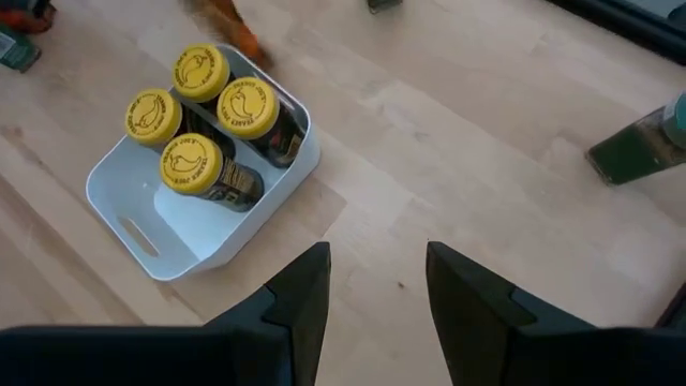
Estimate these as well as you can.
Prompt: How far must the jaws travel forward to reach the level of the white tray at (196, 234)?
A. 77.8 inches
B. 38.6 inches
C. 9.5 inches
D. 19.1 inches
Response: C

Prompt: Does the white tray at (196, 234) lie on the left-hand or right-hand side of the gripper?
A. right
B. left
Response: B

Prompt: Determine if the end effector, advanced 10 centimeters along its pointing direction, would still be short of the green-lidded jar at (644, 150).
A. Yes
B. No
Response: A

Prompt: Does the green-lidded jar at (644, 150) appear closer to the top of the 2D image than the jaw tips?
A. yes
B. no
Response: A

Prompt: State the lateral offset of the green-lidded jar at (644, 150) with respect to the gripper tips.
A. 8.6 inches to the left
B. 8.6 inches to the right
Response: B

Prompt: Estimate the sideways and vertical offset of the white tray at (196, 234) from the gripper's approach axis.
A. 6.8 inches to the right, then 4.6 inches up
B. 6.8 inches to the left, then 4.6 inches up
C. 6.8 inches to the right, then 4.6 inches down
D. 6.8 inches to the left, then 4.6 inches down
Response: D

